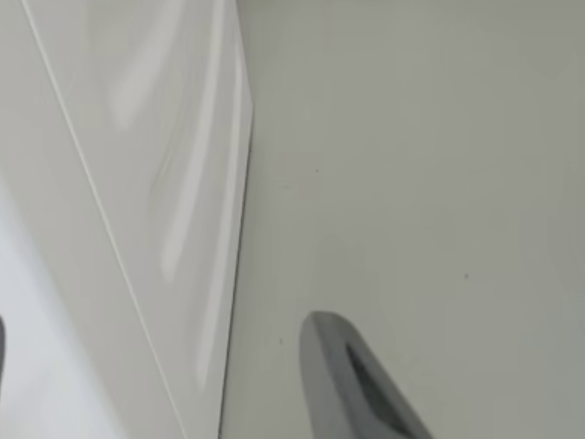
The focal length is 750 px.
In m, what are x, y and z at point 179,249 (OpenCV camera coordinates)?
(-0.062, 0.016, 0.405)

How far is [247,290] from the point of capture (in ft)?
1.955

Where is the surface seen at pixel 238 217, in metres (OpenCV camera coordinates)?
(-0.046, -0.001, 0.631)

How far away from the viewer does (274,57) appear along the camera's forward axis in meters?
0.841

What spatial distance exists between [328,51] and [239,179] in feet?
0.833

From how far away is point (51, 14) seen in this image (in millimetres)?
234

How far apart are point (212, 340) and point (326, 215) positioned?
0.204 metres

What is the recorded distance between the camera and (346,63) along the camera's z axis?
81.4cm

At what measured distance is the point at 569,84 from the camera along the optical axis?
0.750 meters

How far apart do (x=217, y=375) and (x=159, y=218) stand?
164mm

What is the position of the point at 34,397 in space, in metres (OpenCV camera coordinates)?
(-0.099, 0.069, 0.273)

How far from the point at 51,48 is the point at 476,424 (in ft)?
1.252

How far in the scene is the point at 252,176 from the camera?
69.4cm

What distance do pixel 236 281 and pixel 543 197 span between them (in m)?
0.252

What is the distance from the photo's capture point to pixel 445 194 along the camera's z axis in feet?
2.161

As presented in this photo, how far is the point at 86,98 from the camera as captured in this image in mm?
264

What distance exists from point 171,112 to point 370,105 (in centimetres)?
38.0

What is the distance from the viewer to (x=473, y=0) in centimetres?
87.4
